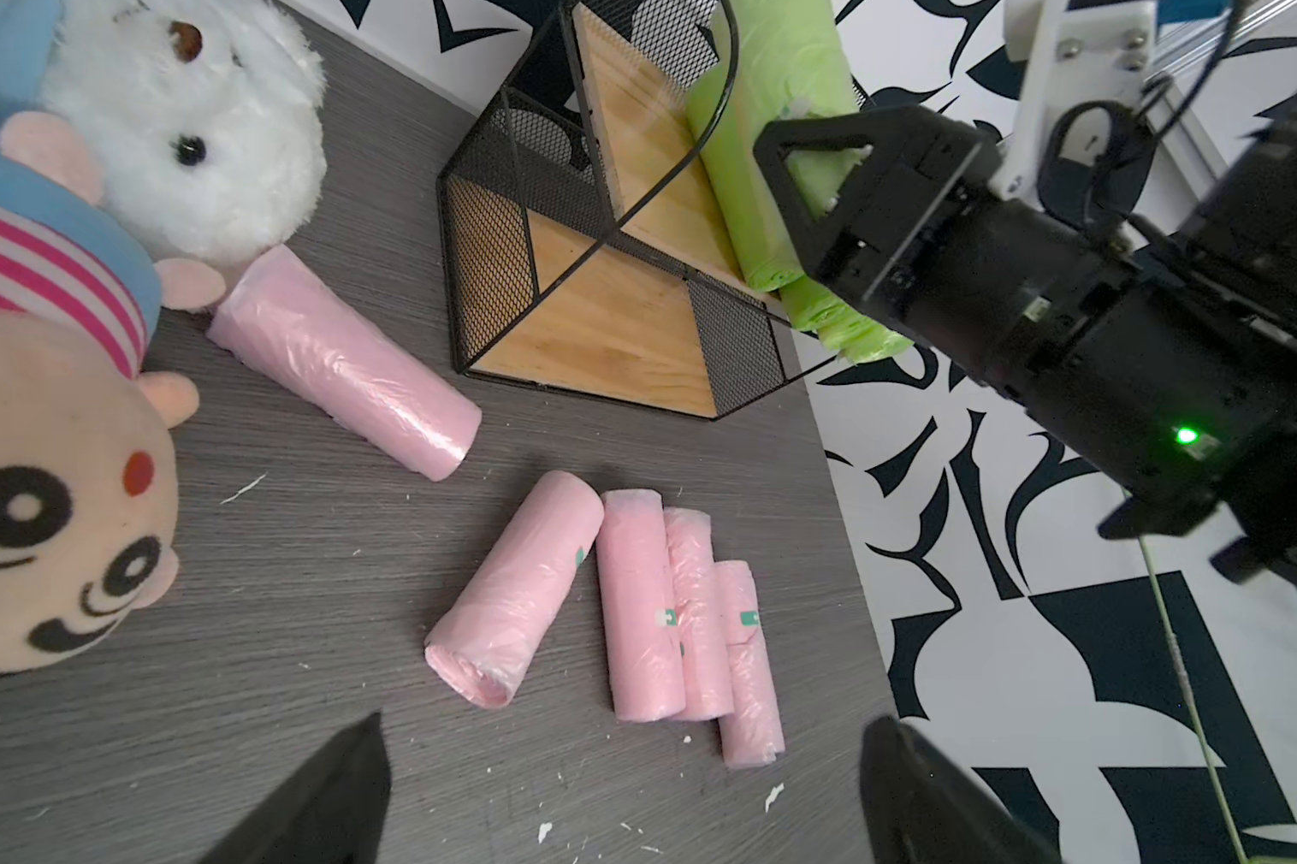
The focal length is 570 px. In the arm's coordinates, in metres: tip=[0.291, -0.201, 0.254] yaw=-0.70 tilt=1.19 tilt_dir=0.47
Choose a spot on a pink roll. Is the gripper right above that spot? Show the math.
Pink roll: at (293, 332)
Going straight down, the gripper lands at: (227, 797)
Error right in the image ≈ -0.040 m, after correcting for the viewing angle (in raw pixels, the point is right of the landing spot)
Error up in the image ≈ 0.183 m
Image right, in the arm's axes = (cos(yaw), sin(yaw)) = (cos(-0.70), sin(-0.70)) = (0.765, -0.644)
Image up, in the arm's axes = (-sin(yaw), cos(yaw)) = (0.644, 0.765)
Move = error right × image right + error up × image up = -0.040 × (0.765, -0.644) + 0.183 × (0.644, 0.765) = (0.087, 0.166) m
New position = tip + move = (0.291, -0.201) + (0.087, 0.166) = (0.378, -0.035) m
Length of the move = √(0.087² + 0.166²) = 0.187 m
Lined up (within 0.02 m)? 0.187 ≥ 0.02, so no
